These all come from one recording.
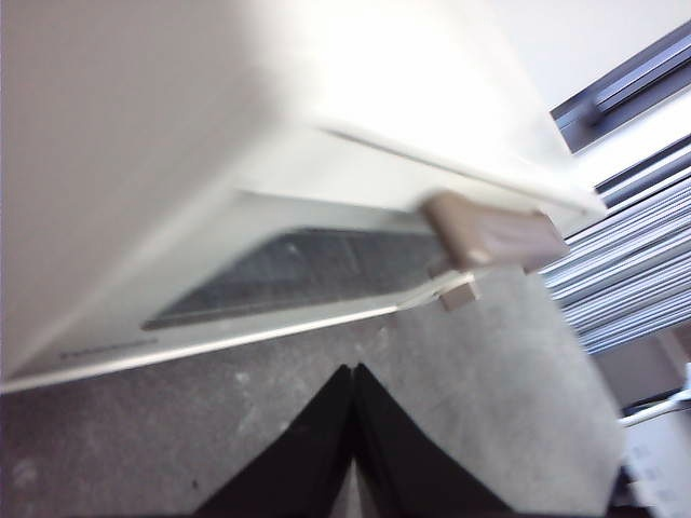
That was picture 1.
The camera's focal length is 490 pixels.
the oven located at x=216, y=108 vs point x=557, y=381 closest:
oven located at x=216, y=108
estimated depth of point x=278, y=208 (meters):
0.13
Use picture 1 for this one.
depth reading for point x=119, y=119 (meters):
0.11
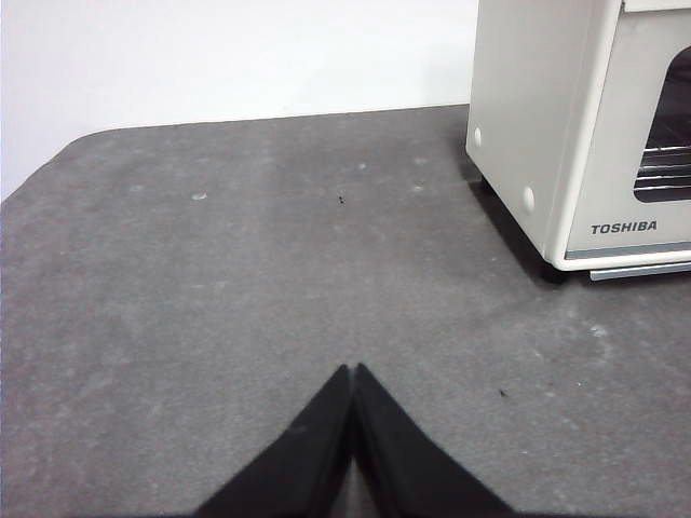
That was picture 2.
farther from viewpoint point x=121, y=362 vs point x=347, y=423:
point x=121, y=362
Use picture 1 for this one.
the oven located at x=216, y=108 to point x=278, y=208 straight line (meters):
0.04
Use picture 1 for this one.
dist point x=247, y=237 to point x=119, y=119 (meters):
0.04
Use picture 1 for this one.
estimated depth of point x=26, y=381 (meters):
0.19
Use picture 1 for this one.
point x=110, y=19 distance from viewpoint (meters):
0.12
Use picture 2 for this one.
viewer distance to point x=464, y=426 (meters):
0.25
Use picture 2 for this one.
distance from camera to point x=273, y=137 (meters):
0.64
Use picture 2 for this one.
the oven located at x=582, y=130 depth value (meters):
0.27
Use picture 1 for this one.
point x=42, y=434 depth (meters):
0.22
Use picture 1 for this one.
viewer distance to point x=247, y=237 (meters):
0.14
